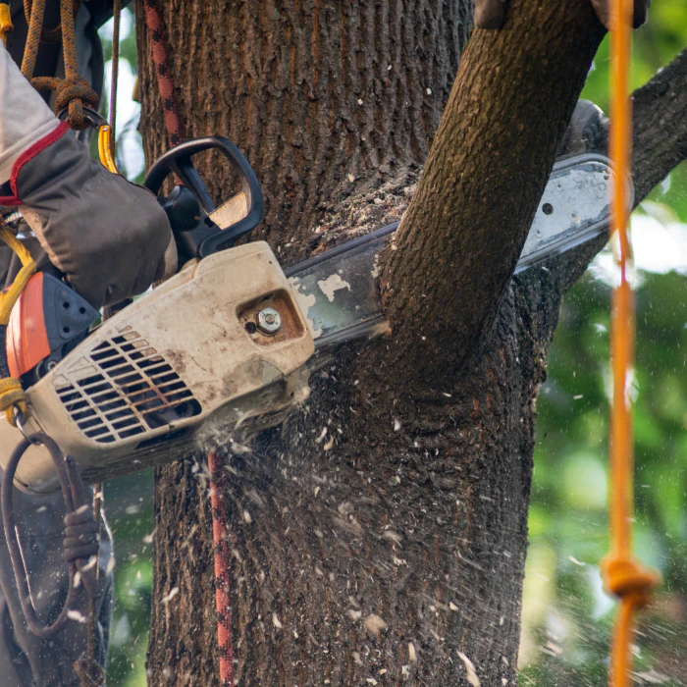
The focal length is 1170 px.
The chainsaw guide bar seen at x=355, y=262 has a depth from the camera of 102.6 cm.
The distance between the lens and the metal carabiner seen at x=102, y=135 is 110.5 cm.
